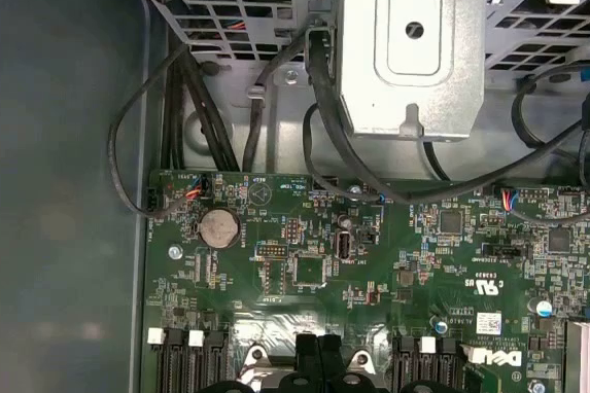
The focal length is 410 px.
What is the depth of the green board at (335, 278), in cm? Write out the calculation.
True size: about 23.3 cm
Edge pixels: (147, 247), (579, 319)
Size in the image = sqrt((579 - 147)^2 + (319 - 247)^2) = 438 px
Distance from the camera = focal length * true size / size in the image = 410 * 23.3 / 438 = 21.8 cm
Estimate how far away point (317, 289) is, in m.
0.217
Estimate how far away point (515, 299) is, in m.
0.215
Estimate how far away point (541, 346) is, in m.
0.213
